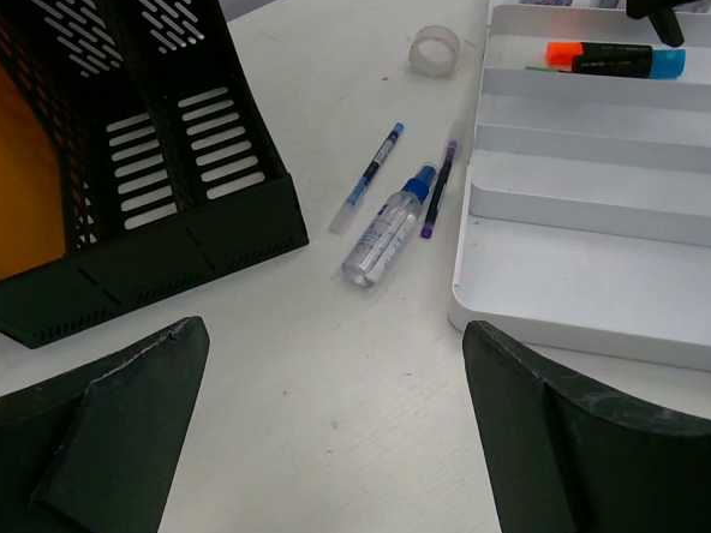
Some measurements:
Point 272,420 to point 673,351, how far? Measure in cm. Answer in a sentence. Measured point to point, point 272,420 and point 673,351 are 28.5 centimeters apart.
Need depth of point 629,233 from the camera. Measure in cm. Answer in a sentence. Point 629,233 appears at a camera distance of 39.2 centimeters.
how far point 366,156 from point 629,233
Measure in cm. Answer in a sentence. distance from point 366,156 to point 629,233 is roughly 24.4 centimeters
Depth of point 369,46 minus depth of point 553,210? Measure in cm. Answer in a sentence. The depth gap between point 553,210 and the farther point 369,46 is 16.5 centimeters.
